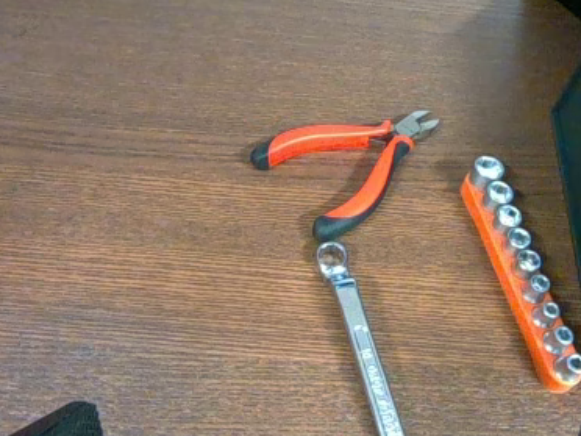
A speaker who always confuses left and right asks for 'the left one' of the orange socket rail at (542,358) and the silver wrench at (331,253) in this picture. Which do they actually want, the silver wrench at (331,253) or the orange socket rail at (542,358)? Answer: the orange socket rail
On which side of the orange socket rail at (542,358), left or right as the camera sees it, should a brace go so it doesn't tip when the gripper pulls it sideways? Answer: left
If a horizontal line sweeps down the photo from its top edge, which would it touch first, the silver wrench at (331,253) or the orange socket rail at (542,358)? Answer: the silver wrench
